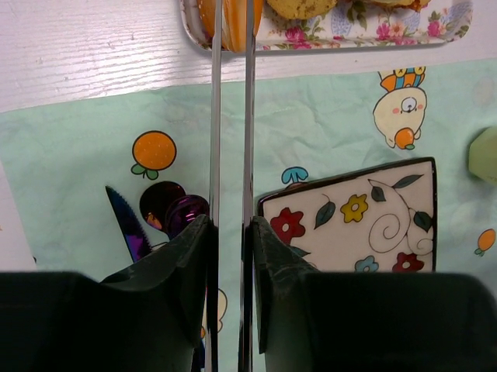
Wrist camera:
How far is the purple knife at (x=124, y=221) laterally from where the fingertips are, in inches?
3.8 in to the left, roughly.

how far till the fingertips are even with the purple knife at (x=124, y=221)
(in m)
0.060 m ahead.

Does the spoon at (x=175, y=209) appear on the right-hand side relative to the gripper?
No

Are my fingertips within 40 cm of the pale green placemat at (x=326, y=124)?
Yes

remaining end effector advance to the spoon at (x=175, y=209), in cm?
6.2 cm ahead.

